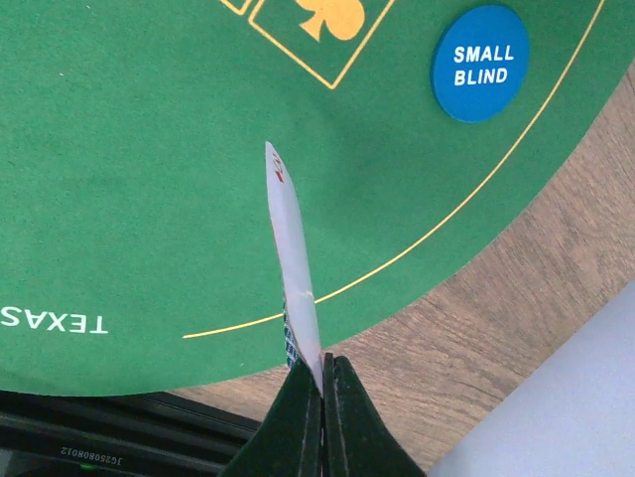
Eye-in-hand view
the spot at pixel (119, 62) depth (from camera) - 14 cm
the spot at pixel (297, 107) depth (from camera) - 16 cm
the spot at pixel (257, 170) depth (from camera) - 17 cm
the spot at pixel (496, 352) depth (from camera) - 28 cm
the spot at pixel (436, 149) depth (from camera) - 19 cm
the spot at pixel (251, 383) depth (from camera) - 23 cm
